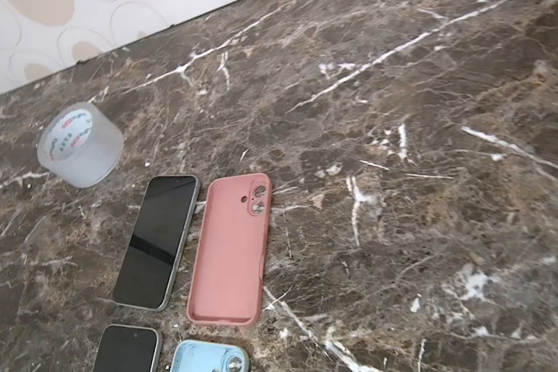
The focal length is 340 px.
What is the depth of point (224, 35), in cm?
49.3
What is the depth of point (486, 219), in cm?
28.7
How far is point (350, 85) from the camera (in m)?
0.39
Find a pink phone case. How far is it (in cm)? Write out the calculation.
Position in the image: (231, 251)
Endpoints: (222, 325), (237, 175)
Size in the image = √((237 - 222)² + (325 - 175)²) = 151 px
True size ≈ 15.1 cm
Distance = focal length × true size / size in the image = 340 × 15.1 / 151 = 34.0 cm
